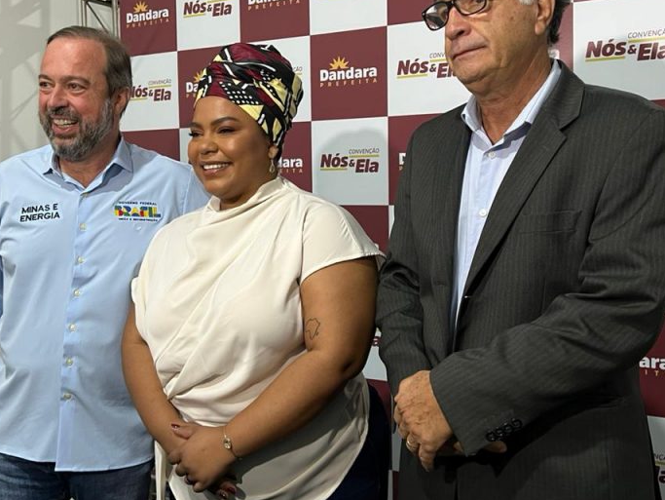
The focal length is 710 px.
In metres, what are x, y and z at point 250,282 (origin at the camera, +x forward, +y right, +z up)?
(1.27, -0.15, -0.06)

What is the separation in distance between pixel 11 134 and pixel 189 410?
6.57 ft

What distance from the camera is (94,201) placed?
158 centimetres

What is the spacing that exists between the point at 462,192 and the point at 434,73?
50.6 inches

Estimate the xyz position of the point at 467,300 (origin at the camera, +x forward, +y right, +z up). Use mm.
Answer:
(1177, 220, -82)

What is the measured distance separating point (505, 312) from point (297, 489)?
0.49 m

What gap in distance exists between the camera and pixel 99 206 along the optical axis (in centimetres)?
157

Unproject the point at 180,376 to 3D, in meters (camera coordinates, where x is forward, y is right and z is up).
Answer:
(1.30, -0.28, -0.23)

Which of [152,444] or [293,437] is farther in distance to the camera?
[152,444]

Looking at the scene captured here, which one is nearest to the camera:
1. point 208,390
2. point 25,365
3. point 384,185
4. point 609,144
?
point 609,144

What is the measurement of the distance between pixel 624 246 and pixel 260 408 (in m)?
0.63

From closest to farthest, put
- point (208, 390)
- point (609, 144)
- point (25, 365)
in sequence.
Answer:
point (609, 144)
point (208, 390)
point (25, 365)

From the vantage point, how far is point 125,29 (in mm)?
3057

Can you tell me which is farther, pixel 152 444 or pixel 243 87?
pixel 152 444

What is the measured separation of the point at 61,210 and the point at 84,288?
187 mm

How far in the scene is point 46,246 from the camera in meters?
1.55

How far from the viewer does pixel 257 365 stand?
4.16 feet

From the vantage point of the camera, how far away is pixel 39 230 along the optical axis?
5.11 feet

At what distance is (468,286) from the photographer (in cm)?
117

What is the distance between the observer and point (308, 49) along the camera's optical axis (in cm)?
265

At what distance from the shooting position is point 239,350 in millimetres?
1260

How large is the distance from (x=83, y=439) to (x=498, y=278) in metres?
0.94

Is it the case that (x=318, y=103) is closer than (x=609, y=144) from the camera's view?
No
